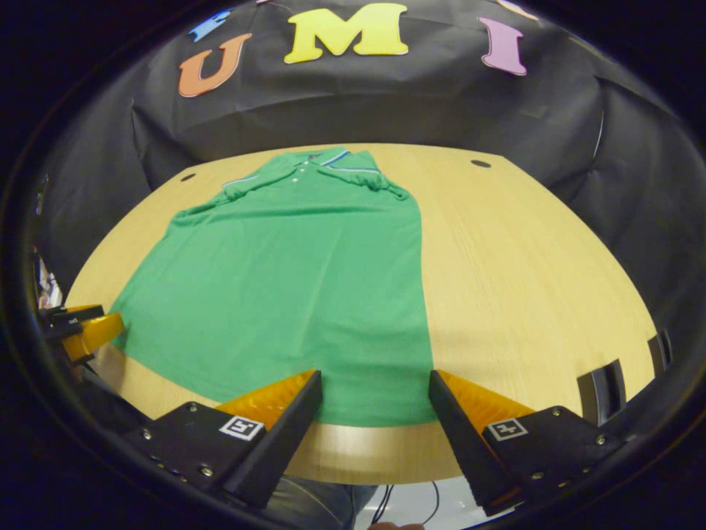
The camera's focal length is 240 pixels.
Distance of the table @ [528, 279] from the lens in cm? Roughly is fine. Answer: 22 cm
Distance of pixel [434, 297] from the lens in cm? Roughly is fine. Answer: 21 cm
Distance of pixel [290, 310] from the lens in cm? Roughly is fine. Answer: 21 cm
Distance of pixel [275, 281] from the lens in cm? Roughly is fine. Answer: 23 cm
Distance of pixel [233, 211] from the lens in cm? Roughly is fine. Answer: 33 cm
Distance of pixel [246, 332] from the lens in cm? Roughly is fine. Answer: 19 cm
